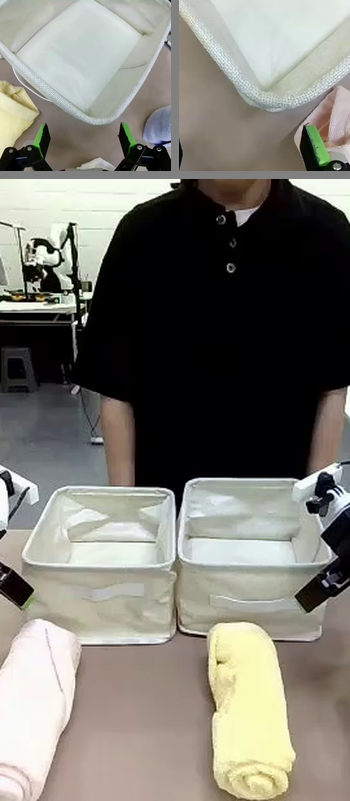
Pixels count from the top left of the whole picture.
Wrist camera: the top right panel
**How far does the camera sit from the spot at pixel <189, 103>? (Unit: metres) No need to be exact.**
I'd estimate 0.25 metres.

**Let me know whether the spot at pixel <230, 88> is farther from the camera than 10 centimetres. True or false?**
True.

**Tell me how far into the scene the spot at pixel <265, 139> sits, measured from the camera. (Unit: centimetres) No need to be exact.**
24 centimetres, roughly.

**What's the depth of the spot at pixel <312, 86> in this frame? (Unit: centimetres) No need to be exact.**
The depth is 11 centimetres.

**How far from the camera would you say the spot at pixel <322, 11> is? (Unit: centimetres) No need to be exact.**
Approximately 24 centimetres.

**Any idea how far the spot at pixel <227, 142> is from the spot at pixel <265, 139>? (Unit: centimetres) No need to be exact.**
4 centimetres or so.

